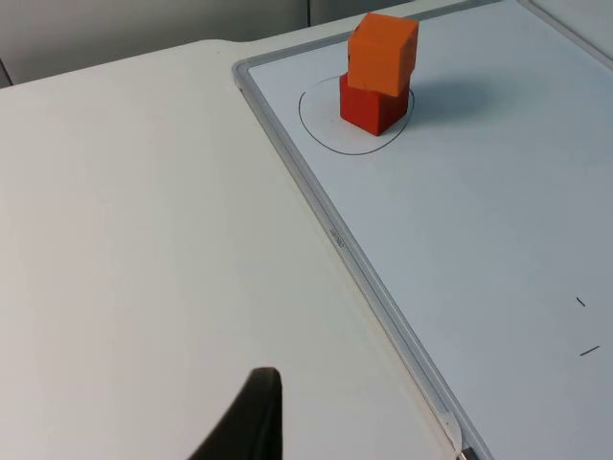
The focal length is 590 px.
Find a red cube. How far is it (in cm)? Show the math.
Pixel: (374, 110)
Endpoints: (340, 101), (405, 111)
Apparent span = sqrt((405 - 340)^2 + (111 - 101)^2) = 66 px
Physical span: about 6.7 cm
Depth = focal length * physical span / apparent span = 590 * 6.7 / 66 = 59.9 cm
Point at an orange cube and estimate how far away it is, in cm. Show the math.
Pixel: (384, 40)
Endpoints: (349, 49), (414, 59)
Apparent span = sqrt((414 - 349)^2 + (59 - 49)^2) = 66 px
Physical span: about 6.1 cm
Depth = focal length * physical span / apparent span = 590 * 6.1 / 66 = 54.5 cm
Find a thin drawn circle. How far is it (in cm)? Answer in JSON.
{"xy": [412, 104], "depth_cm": 62.0}
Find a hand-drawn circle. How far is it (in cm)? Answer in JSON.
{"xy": [335, 133], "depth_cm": 59.5}
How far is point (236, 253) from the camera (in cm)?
50.3
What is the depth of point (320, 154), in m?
0.576
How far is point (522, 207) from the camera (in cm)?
51.7
